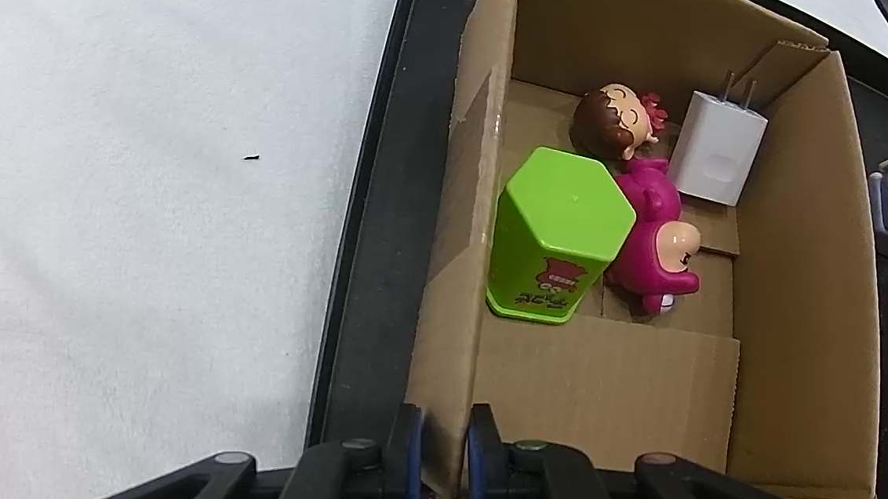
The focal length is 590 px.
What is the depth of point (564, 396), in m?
0.236
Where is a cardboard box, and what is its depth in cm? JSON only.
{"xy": [807, 255], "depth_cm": 21.1}
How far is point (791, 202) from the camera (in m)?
0.226
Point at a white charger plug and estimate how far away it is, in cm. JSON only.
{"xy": [718, 147], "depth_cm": 25.0}
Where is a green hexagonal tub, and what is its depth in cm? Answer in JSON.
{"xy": [558, 232], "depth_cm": 19.9}
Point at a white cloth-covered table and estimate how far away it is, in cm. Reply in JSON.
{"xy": [101, 108], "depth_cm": 25.1}
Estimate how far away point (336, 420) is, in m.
0.228
